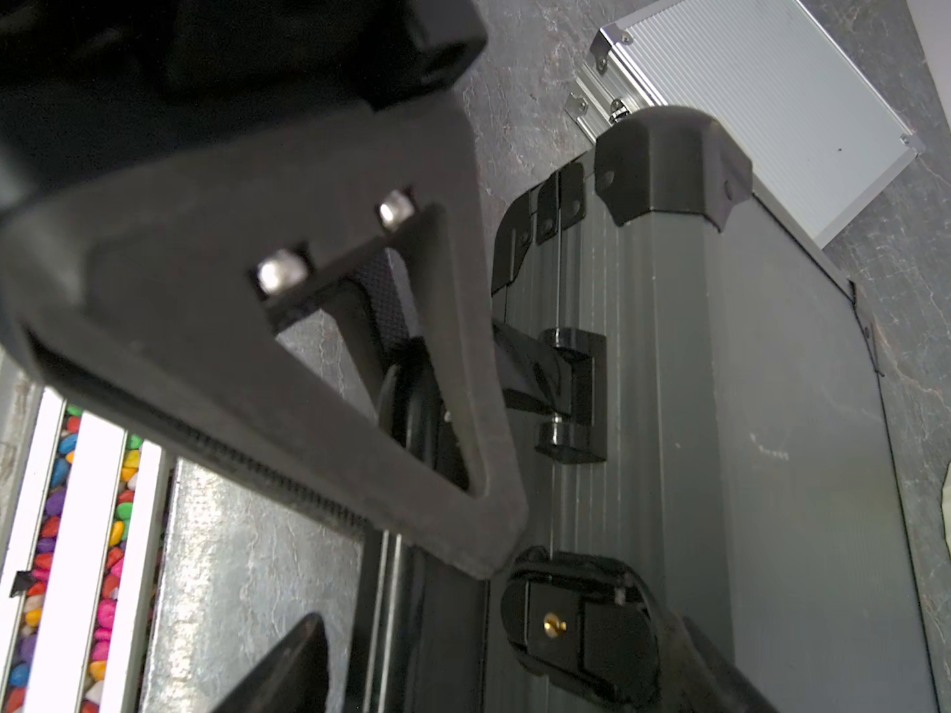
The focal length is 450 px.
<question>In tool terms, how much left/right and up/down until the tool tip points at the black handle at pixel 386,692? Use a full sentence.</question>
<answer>The lateral and vertical move bringing the gripper in line with the black handle at pixel 386,692 is 0.021 meters to the left and 0.002 meters down.</answer>
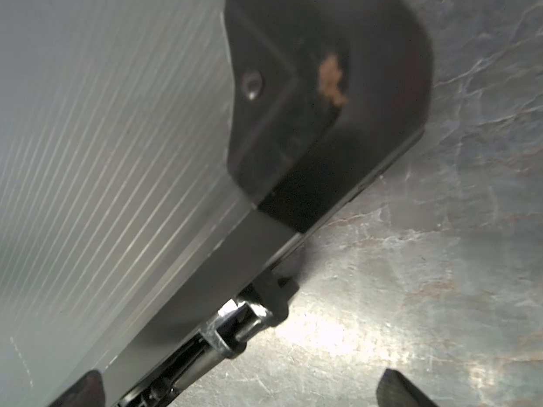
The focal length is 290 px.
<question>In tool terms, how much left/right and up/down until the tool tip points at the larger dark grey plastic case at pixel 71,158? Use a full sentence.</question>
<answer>The lateral and vertical move bringing the gripper in line with the larger dark grey plastic case at pixel 71,158 is 0.062 meters to the left and 0.060 meters up.</answer>
